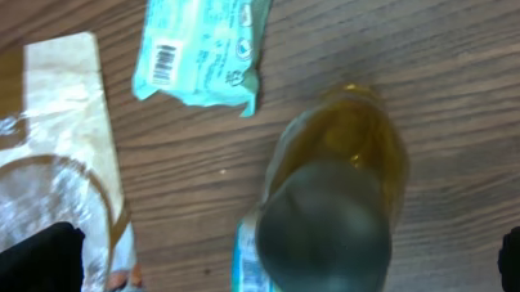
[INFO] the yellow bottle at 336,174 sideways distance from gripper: 0.3 inches to the right
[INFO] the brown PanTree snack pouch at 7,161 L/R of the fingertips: left
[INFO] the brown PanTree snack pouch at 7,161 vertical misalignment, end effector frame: 2.8 inches down
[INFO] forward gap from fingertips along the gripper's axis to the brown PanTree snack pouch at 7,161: 5.5 inches
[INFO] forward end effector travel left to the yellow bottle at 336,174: 0.4 inches
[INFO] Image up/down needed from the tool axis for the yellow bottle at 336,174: up
